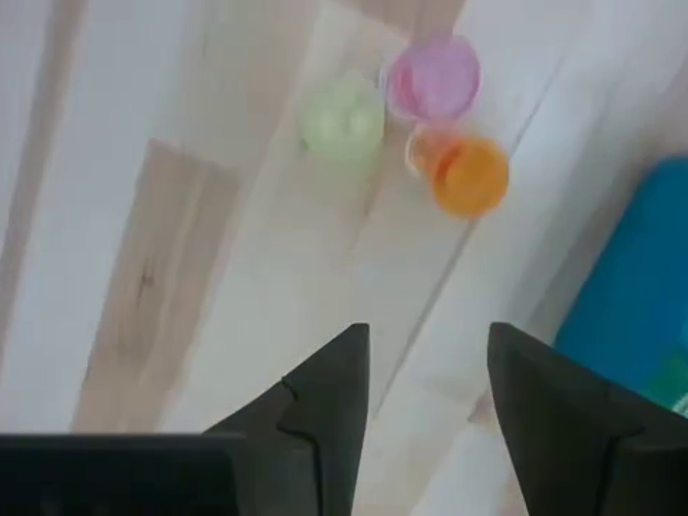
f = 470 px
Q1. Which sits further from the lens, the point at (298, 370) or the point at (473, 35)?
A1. The point at (473, 35).

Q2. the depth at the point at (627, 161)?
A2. 18.1 cm.

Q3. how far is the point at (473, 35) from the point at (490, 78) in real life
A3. 1.7 cm.

